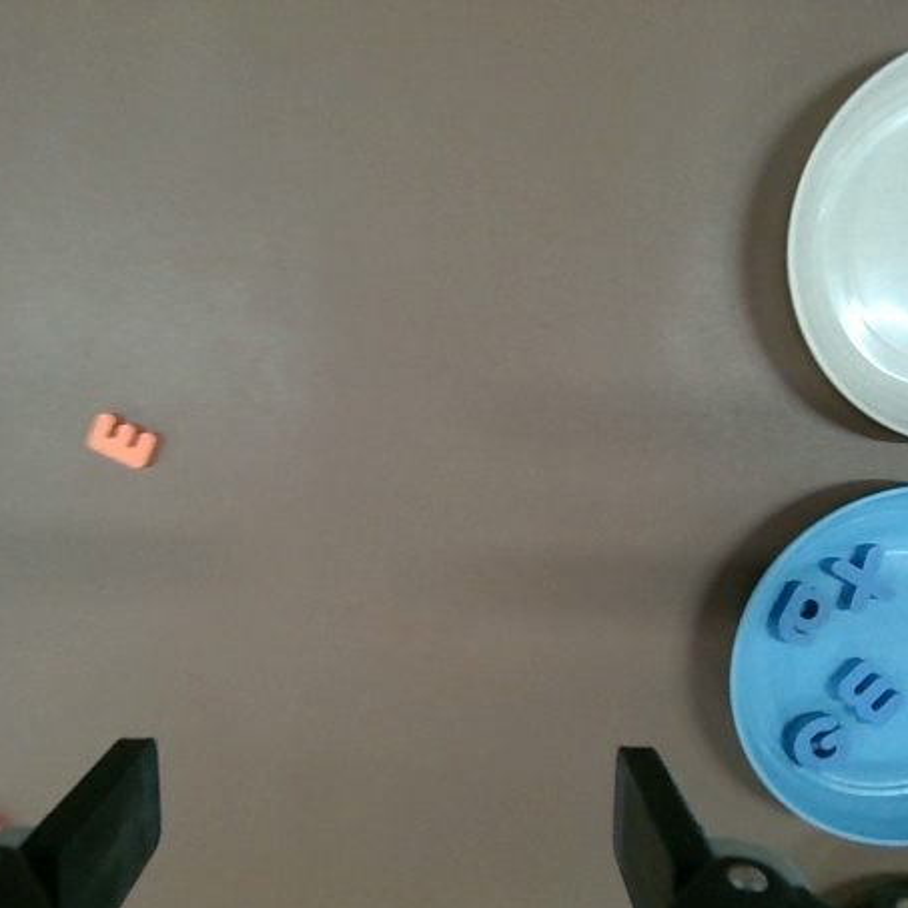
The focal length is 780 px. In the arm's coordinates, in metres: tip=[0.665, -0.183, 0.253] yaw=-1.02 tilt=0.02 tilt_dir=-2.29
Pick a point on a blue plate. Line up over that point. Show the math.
Blue plate: pixel (900, 672)
Spot straight below the gripper: (415, 552)
Offset right in the image ~ 0.266 m
Offset up in the image ~ -0.073 m
Image right, in the arm's axes = (cos(yaw), sin(yaw)) = (cos(-1.02), sin(-1.02)) = (0.523, -0.852)
Image up, in the arm's axes = (-sin(yaw), cos(yaw)) = (0.852, 0.523)
Move = offset right * image right + offset up * image up = 0.266 * (0.523, -0.852) + (-0.073) * (0.852, 0.523) = (0.077, -0.265) m
Target = tip + move = (0.665, -0.183) + (0.077, -0.265) = (0.742, -0.448) m
Distance to move = sqrt(0.077**2 + (-0.265)**2) = 0.276 m
Already lined up (within 0.02 m)? 0.276 >= 0.02, so no
